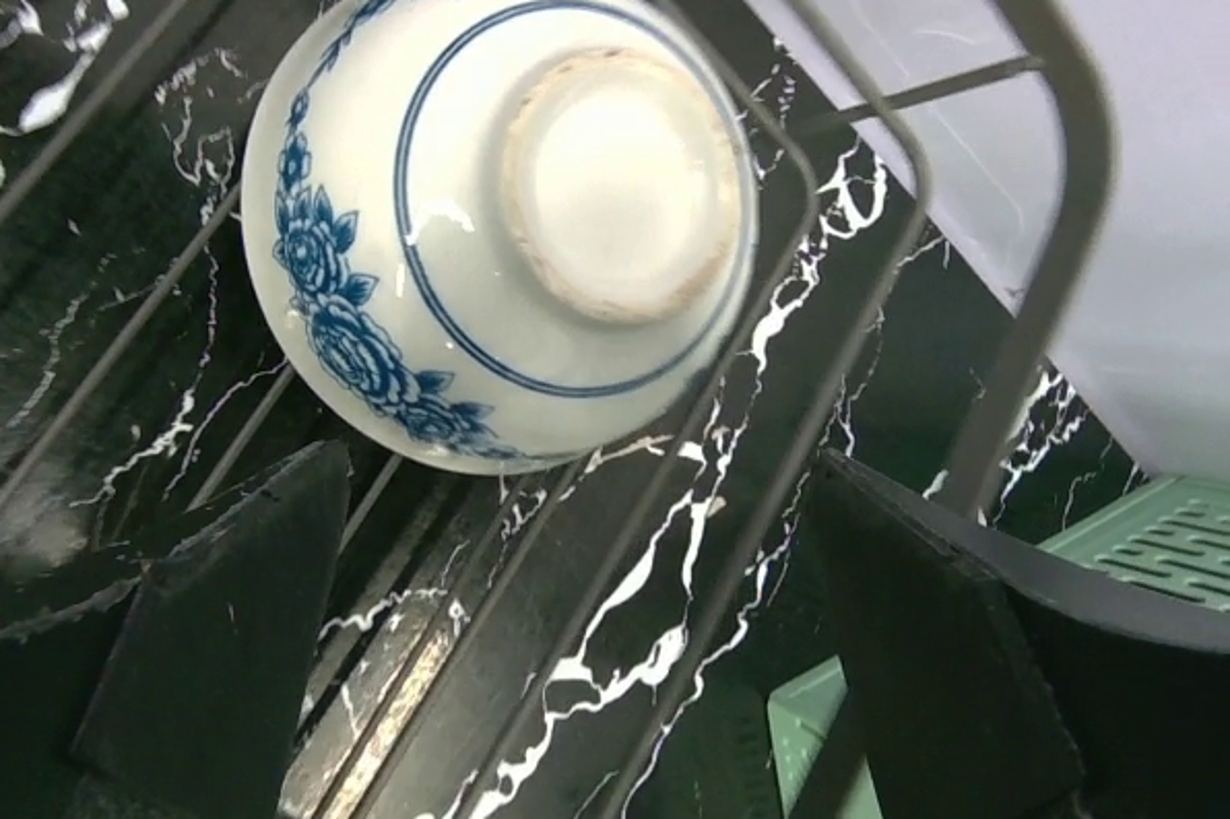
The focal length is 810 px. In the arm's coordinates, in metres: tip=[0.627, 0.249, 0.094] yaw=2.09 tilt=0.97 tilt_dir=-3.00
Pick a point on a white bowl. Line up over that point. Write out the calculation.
White bowl: pixel (498, 211)
Where the gripper would land: (526, 460)
Error right in the image ≈ -0.015 m
Error up in the image ≈ 0.046 m
Image right, in the arm's axes = (cos(yaw), sin(yaw)) = (cos(2.09), sin(2.09)) = (-0.496, 0.868)
Image up, in the arm's axes = (-sin(yaw), cos(yaw)) = (-0.868, -0.496)
Move = error right * image right + error up * image up = -0.015 * (-0.496, 0.868) + 0.046 * (-0.868, -0.496) = (-0.032, -0.036) m
New position = tip + move = (0.627, 0.249) + (-0.032, -0.036) = (0.595, 0.213) m
Length of the move = sqrt((-0.032)^2 + (-0.036)^2) = 0.048 m
Lined up before moving (within 0.02 m)? 0.048 >= 0.02, so no
